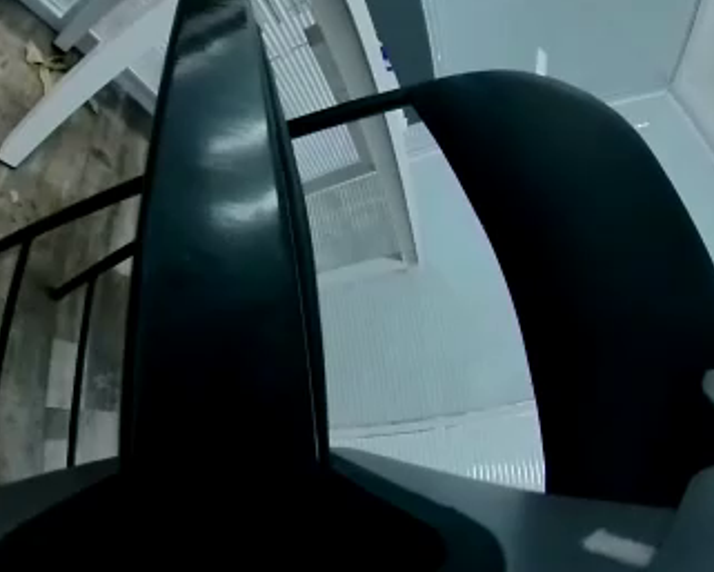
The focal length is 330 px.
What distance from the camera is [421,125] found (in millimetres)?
1474

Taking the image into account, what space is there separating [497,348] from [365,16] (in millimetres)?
1180

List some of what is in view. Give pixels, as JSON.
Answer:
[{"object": "backrest", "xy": [597, 286]}, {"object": "seat", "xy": [230, 308]}]

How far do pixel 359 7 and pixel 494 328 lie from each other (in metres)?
1.179

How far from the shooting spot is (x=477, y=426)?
122.8 centimetres

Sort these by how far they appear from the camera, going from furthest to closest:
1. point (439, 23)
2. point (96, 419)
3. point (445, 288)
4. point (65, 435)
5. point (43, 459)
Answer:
point (445, 288) > point (439, 23) > point (96, 419) > point (65, 435) > point (43, 459)

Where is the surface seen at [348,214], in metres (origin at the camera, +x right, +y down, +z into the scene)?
(-0.033, -0.330, 1.568)

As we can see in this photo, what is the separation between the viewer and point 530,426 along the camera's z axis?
3.913 ft

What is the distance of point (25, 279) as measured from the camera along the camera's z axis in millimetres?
451

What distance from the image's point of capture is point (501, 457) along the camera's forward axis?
1.175 m

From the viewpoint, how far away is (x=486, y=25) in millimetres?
1081

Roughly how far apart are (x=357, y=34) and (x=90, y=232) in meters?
0.743

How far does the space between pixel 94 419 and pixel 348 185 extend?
4.783 ft

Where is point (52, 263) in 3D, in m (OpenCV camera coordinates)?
(-0.651, -0.055, 0.523)

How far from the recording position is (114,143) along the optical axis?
786mm

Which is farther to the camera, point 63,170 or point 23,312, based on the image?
point 63,170

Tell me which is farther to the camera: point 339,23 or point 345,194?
point 345,194

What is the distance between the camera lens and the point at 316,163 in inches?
61.51
